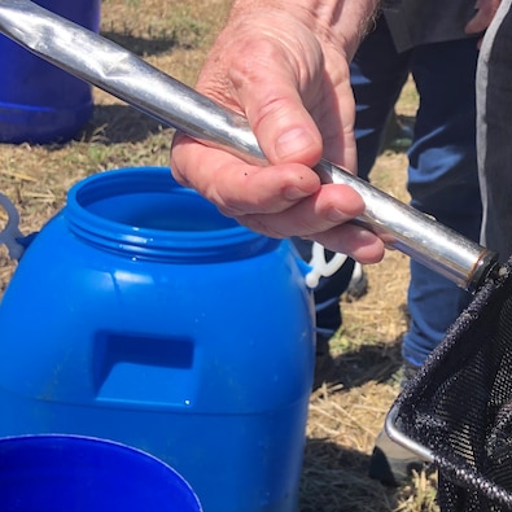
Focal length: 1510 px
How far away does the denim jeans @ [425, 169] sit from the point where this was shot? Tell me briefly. 2.32 metres or so.
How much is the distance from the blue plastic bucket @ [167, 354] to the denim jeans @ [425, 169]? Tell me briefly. roughly 0.62 metres
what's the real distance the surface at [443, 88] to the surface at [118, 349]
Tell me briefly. Roughly 0.69 metres.
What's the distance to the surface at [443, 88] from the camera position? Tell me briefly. About 2.26 metres from the camera.
